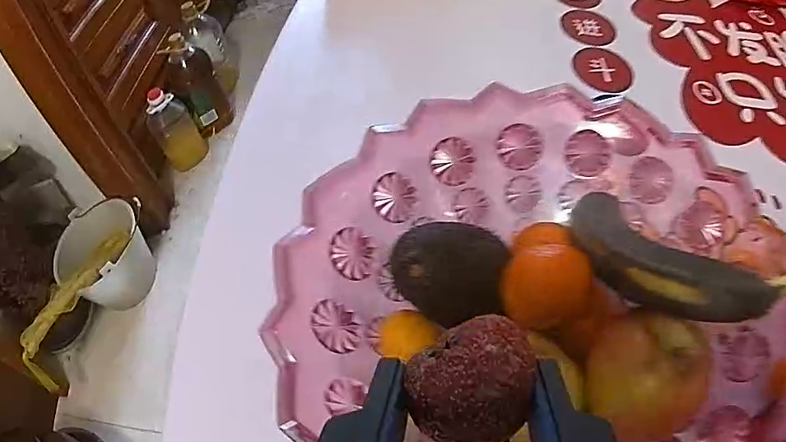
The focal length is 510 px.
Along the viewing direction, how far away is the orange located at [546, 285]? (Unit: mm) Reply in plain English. The camera is separated from the orange located at [546, 285] by 221 millimeters.
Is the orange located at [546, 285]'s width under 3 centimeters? No
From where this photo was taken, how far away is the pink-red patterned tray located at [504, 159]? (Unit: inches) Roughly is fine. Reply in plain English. The distance from the camera to the pink-red patterned tray located at [504, 159] is 12 inches.
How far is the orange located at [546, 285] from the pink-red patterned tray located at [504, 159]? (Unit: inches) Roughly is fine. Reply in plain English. In the real scene, the orange located at [546, 285] and the pink-red patterned tray located at [504, 159] are separated by 4 inches, point to point.
